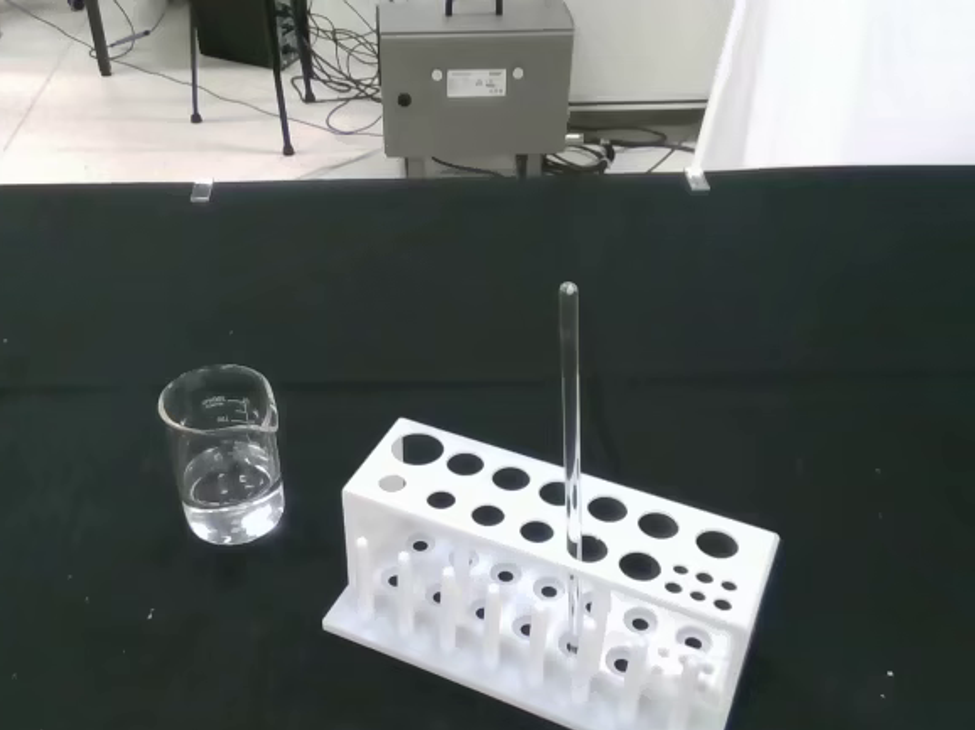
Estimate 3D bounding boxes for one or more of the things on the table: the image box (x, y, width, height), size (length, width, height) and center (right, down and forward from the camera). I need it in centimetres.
- glass beaker: [159, 364, 124, 181], [6.9, 6.6, 9.8], [-16.6, 6.0, 64.6] cm

